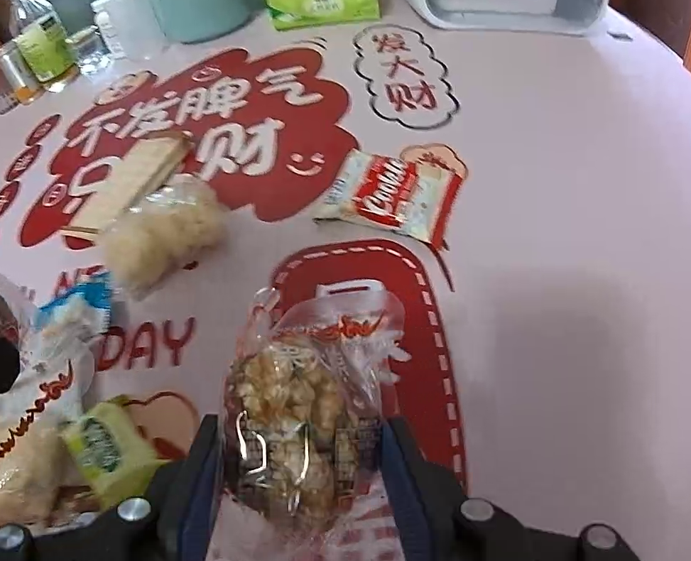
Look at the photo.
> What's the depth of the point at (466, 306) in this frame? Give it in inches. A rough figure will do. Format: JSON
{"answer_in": 9}
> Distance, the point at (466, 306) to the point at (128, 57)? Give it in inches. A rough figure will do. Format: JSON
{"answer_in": 22}
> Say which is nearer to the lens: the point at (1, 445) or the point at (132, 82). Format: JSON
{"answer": "point at (1, 445)"}
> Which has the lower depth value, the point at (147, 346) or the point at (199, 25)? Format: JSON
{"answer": "point at (147, 346)"}
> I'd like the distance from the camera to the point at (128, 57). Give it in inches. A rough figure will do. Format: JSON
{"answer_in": 20}
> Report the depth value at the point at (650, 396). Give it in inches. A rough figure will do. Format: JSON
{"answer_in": 8}
